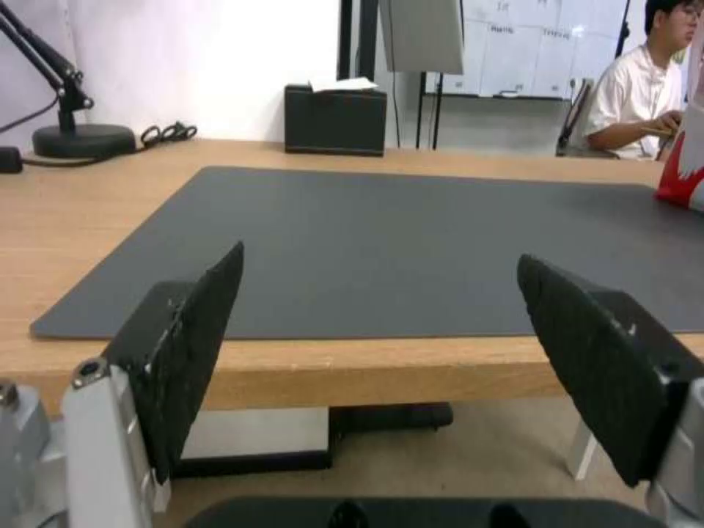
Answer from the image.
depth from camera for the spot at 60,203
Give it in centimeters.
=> 39.1 cm
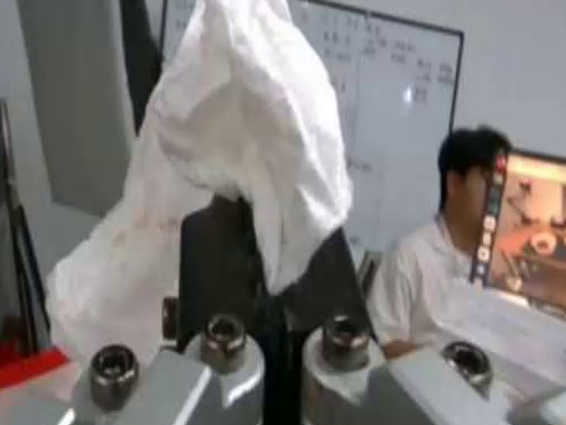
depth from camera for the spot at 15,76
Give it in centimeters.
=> 250.9 cm
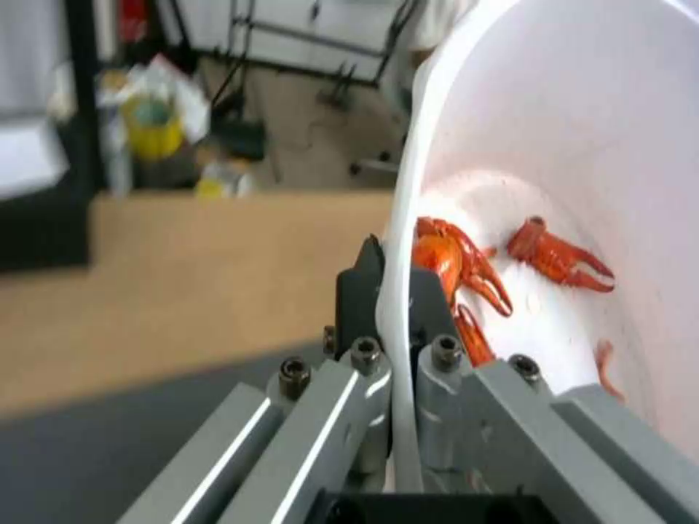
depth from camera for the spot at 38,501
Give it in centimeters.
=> 31.8 cm
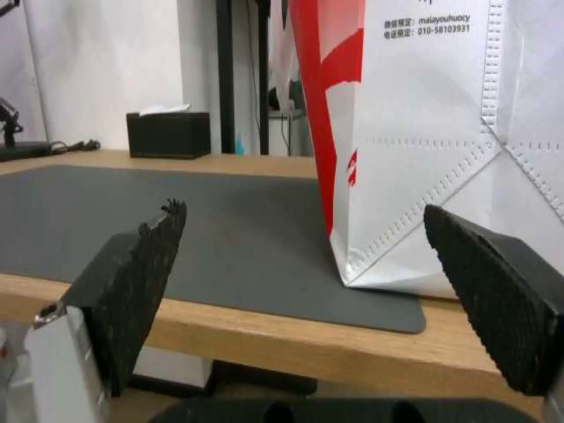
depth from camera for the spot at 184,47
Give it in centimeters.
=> 89.0 cm
